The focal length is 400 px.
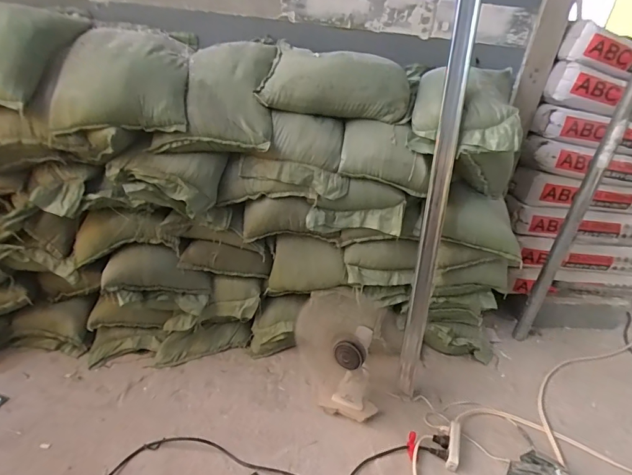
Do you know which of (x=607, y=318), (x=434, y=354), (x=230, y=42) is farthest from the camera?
(x=607, y=318)

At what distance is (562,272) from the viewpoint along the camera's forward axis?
132.4cm

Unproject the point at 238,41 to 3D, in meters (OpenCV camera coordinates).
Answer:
(-0.215, -0.544, 1.097)

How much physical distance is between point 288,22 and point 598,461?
4.660 feet

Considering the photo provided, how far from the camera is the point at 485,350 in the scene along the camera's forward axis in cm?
124.0

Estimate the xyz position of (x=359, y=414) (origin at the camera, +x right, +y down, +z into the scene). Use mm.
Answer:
(112, 451, 1010)

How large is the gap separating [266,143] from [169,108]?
219 millimetres

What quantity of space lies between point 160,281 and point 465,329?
910 mm

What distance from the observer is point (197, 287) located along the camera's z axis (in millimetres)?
1090

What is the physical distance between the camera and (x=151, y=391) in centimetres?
105.0

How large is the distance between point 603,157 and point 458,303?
54.4 centimetres

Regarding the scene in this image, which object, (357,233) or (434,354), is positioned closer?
(357,233)

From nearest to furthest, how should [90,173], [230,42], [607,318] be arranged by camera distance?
[90,173] → [230,42] → [607,318]

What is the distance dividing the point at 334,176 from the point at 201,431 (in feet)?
2.288

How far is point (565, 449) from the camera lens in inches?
40.08

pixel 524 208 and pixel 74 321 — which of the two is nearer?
pixel 74 321

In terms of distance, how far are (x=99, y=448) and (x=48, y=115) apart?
0.749 meters

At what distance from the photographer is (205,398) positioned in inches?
41.16

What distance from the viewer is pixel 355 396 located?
1.022 m

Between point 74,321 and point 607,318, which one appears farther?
point 607,318

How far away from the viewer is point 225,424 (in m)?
0.990

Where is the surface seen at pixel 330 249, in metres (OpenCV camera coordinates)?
(0.040, 0.033, 1.090)

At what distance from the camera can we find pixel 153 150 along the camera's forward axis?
34.50 inches
